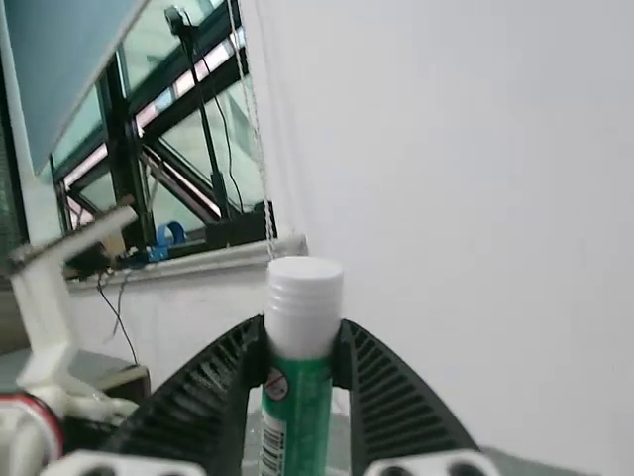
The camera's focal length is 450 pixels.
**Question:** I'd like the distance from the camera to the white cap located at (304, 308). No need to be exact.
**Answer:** Somewhere near 0.11m.

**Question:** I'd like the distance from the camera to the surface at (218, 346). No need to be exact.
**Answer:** Somewhere near 0.11m.

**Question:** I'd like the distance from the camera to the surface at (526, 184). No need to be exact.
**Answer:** Somewhere near 0.42m.

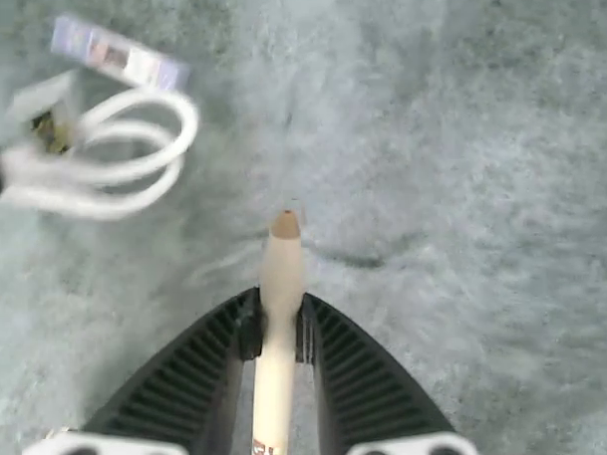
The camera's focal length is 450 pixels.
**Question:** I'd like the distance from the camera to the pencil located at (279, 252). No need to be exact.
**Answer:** Somewhere near 0.12m.

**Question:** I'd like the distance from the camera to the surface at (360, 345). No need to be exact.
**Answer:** Somewhere near 0.11m.

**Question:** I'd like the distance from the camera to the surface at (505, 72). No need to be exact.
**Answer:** Somewhere near 0.20m.

